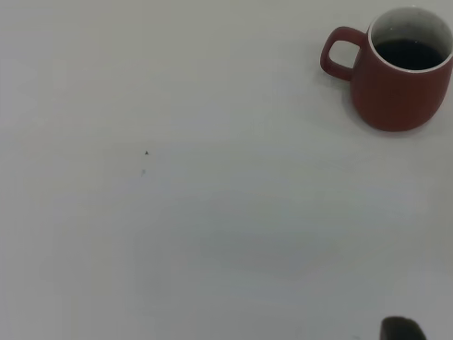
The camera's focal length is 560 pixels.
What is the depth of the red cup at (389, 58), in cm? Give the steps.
Actual size: about 10.6 cm
Opposite edges: (376, 19), (412, 128)
Apparent size = sqrt((412 - 376)^2 + (128 - 19)^2) = 115 px
Depth = focal length * actual size / apparent size = 560 * 10.6 / 115 = 51.6 cm
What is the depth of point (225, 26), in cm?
62.7
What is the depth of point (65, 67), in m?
0.595
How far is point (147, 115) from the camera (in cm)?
57.2
